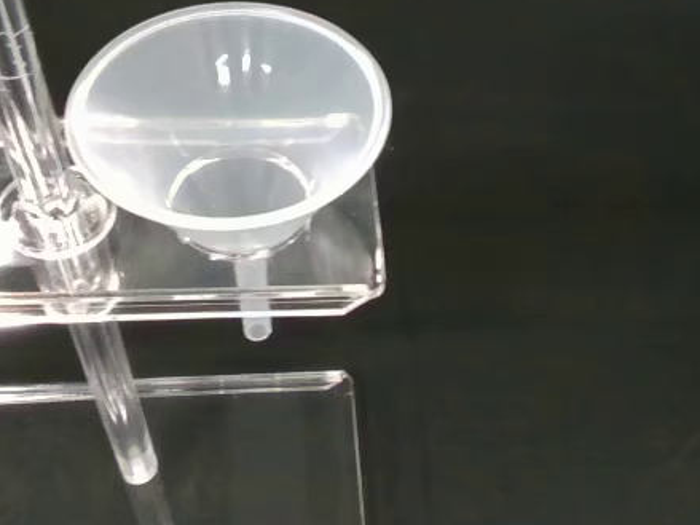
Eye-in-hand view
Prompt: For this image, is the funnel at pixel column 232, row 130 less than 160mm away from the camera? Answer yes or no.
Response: No.

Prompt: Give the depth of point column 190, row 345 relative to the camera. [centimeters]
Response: 48.9cm.

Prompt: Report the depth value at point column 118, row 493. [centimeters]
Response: 43.7cm.

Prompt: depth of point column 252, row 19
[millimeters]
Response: 300mm.

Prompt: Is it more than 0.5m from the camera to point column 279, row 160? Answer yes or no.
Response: No.

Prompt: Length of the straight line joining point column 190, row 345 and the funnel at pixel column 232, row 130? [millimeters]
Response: 201mm.

